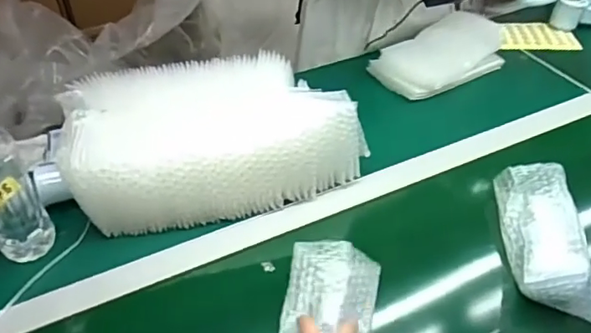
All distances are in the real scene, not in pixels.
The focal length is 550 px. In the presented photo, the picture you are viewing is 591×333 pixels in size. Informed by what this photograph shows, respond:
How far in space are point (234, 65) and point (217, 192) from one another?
0.20 metres

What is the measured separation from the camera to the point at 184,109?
751 millimetres

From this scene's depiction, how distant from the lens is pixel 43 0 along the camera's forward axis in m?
1.69

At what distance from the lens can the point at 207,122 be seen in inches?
28.87

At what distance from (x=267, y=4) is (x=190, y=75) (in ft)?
2.97

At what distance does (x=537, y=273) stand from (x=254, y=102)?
1.361ft

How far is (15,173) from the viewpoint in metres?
0.62

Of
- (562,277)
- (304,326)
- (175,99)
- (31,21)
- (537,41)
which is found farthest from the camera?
(31,21)

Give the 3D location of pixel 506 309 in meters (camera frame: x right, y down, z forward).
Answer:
(0.258, 0.176, 0.675)

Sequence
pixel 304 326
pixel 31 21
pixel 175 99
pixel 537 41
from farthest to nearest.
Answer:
pixel 31 21 → pixel 537 41 → pixel 175 99 → pixel 304 326

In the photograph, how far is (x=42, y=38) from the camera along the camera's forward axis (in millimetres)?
1456

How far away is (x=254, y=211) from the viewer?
73.6 cm

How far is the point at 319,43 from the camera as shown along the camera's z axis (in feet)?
3.49

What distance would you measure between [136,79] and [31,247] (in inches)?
10.26

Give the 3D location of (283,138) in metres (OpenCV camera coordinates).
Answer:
(-0.015, -0.035, 0.692)

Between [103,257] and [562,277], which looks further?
[103,257]

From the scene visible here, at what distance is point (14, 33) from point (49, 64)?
0.16 meters

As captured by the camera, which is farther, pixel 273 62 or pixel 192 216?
pixel 273 62

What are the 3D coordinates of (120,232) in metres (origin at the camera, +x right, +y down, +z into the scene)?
(-0.227, 0.085, 0.712)

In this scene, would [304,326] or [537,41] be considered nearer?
[304,326]

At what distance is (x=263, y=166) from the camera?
699 mm

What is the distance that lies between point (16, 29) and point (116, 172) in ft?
3.29

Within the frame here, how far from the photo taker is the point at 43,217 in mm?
682
